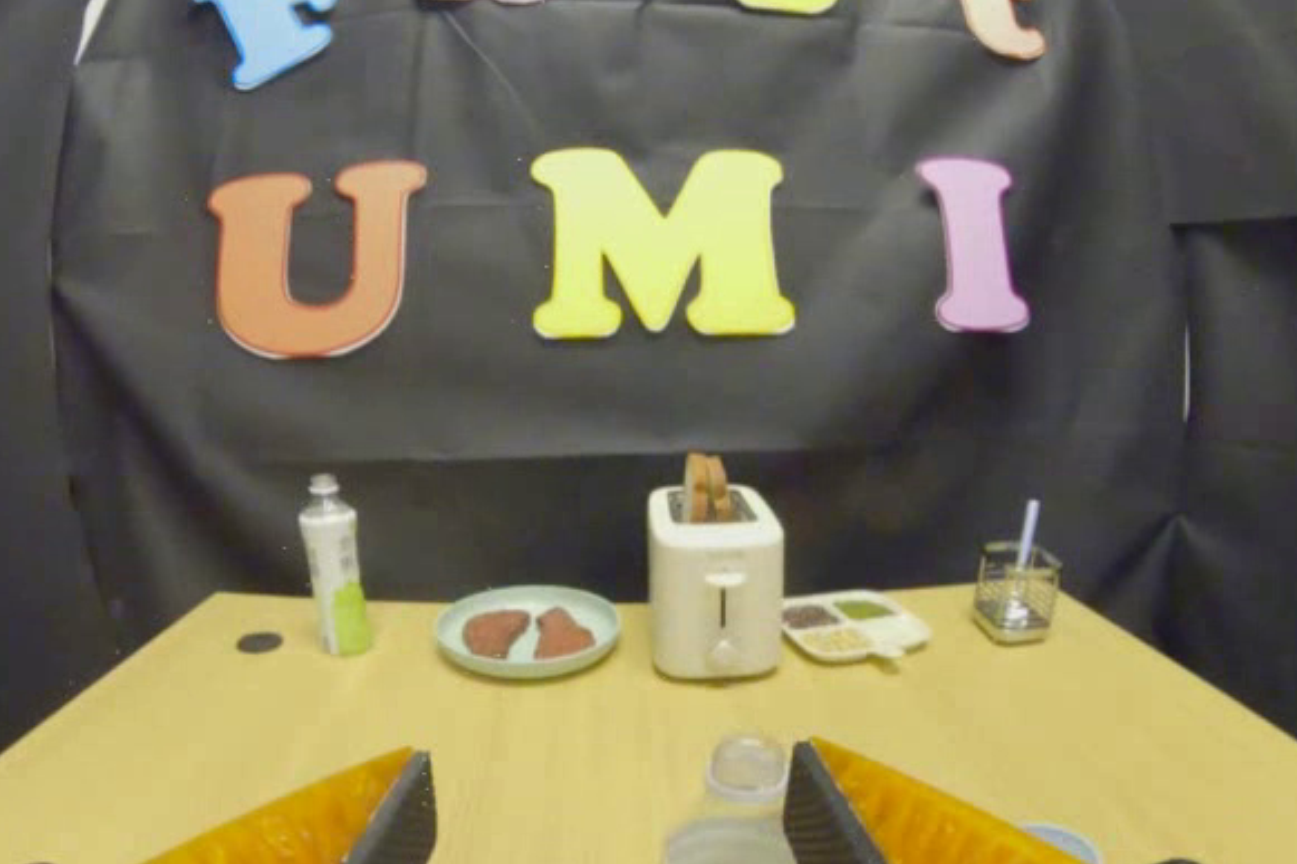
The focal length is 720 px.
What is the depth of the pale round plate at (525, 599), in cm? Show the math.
Real size ~ 19.5 cm
Opposite edges: (436, 632), (617, 632)
Size in pixels = 617 - 436 = 181 px
Distance from the camera = focal length * real size / size in pixels = 720 * 19.5 / 181 = 77.6 cm
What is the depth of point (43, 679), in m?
0.727
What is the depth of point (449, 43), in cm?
82.7
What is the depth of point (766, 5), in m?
0.825
